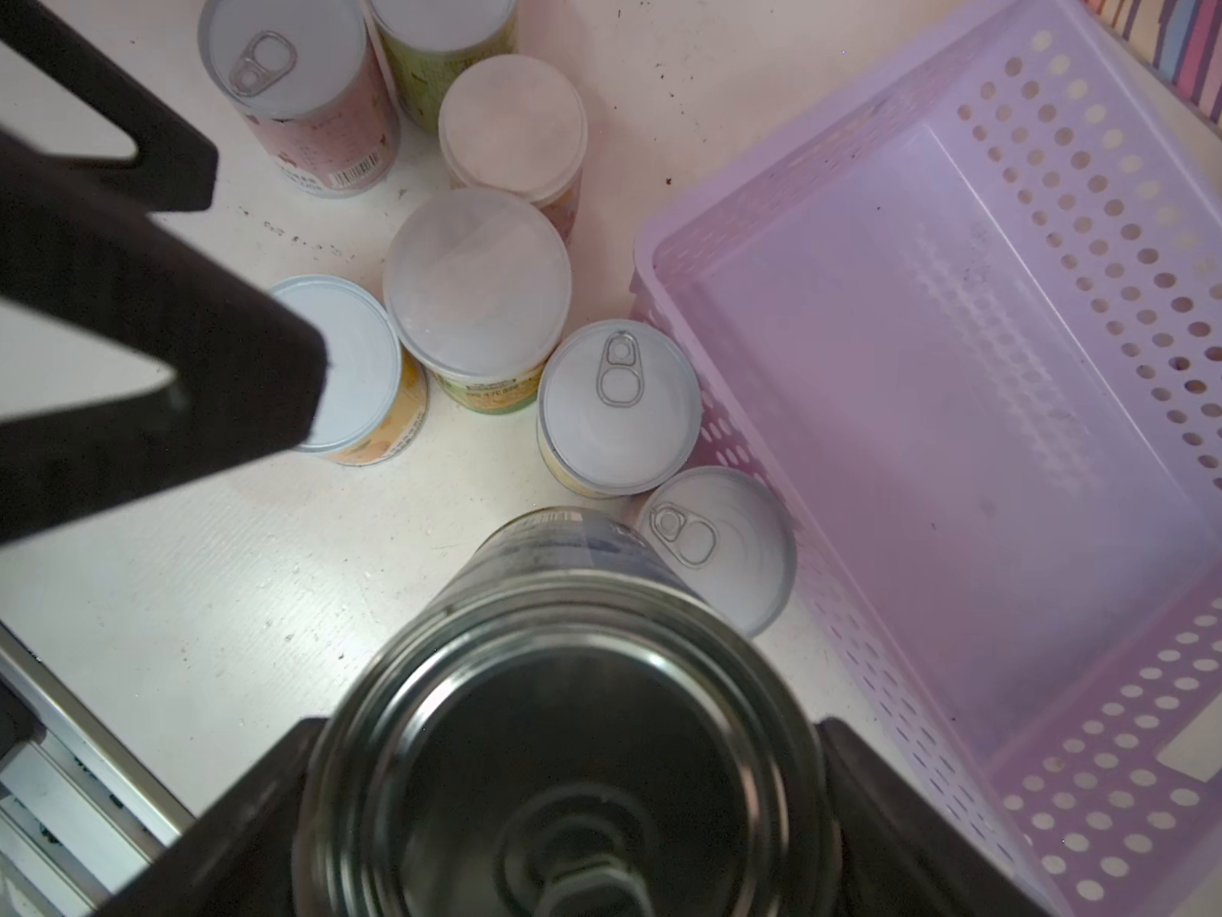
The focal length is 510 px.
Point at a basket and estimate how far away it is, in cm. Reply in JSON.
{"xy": [1015, 371], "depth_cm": 31.9}
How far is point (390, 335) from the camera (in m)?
0.23
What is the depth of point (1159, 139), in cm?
24.7
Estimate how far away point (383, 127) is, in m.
0.28
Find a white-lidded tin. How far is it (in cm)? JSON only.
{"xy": [618, 390], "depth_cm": 23.5}
